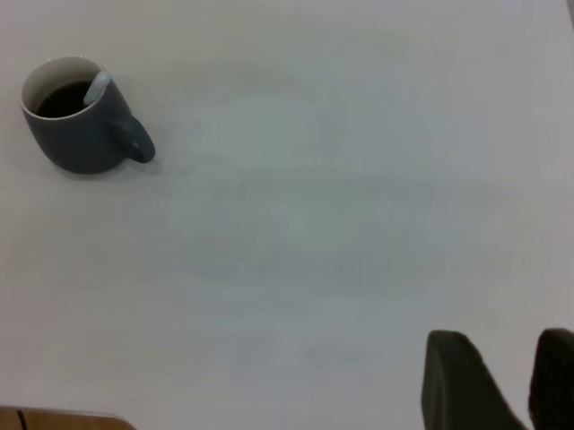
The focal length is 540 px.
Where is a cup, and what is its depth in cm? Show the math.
Position in the image: (76, 139)
Edges: (41, 148), (122, 96)
Apparent size = sqrt((122 - 41)**2 + (148 - 96)**2) = 96 px
Actual size ~ 10.7 cm
Depth = focal length * actual size / apparent size = 540 * 10.7 / 96 = 60.2 cm
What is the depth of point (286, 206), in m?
0.615
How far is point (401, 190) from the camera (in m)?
0.628
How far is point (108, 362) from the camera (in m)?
0.528
